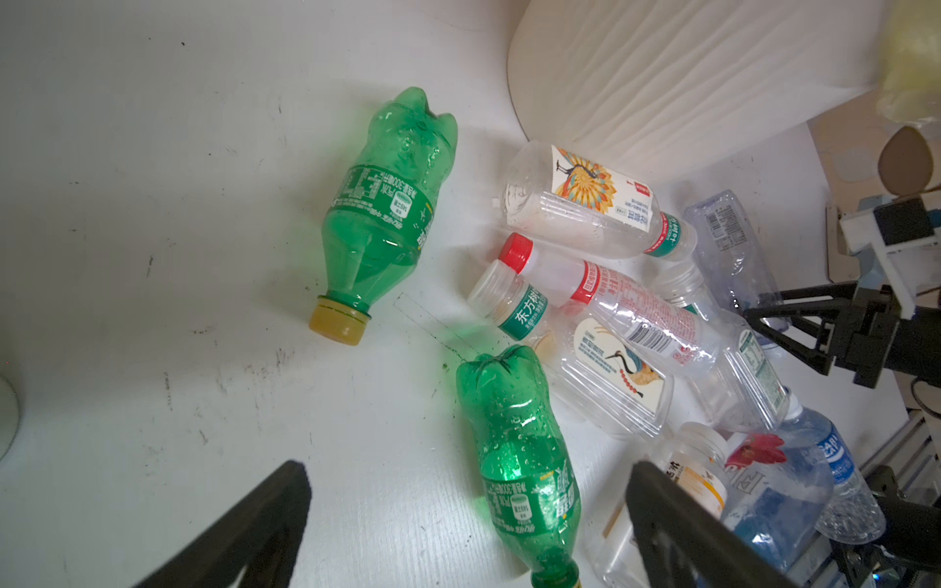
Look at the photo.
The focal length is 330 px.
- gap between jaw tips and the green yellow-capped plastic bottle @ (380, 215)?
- 139 millimetres
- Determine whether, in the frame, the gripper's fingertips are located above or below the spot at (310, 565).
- above
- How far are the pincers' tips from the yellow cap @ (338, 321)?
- 120 millimetres
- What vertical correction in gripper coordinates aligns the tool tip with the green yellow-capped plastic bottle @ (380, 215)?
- 42 millimetres up
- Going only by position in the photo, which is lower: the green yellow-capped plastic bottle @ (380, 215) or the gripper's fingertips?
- the gripper's fingertips
